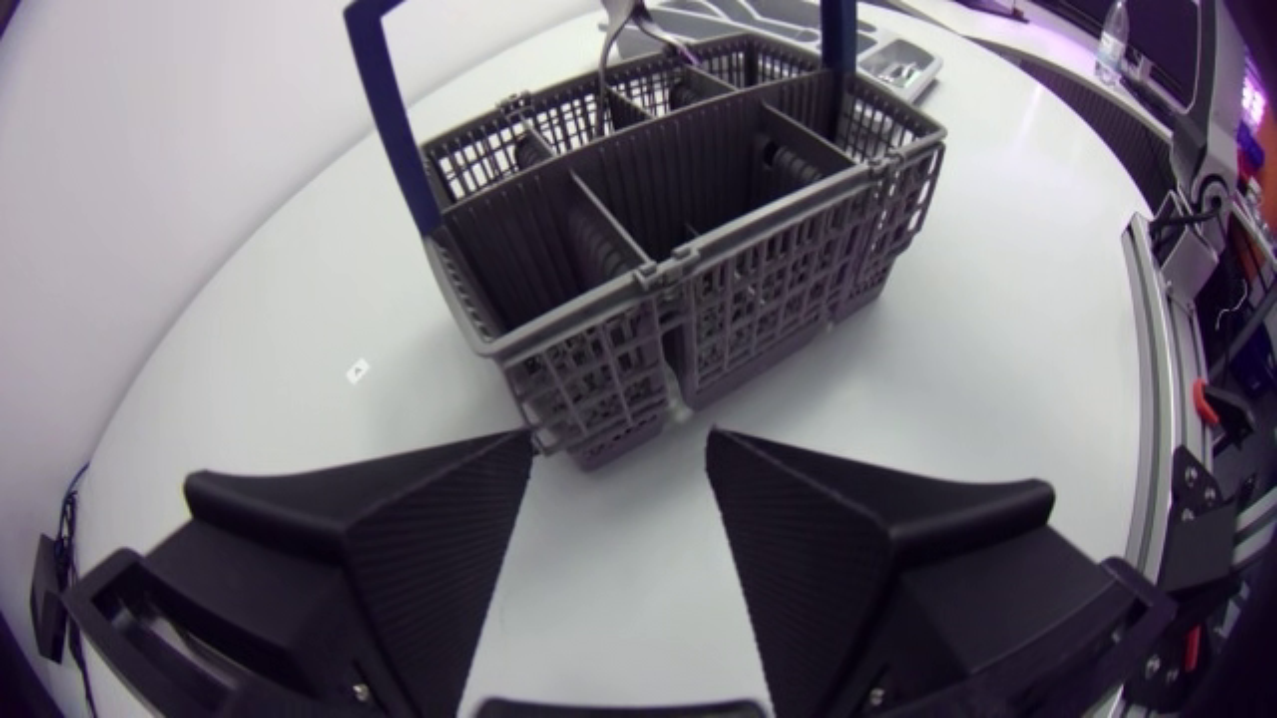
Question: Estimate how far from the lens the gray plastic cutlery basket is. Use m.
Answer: 0.216 m

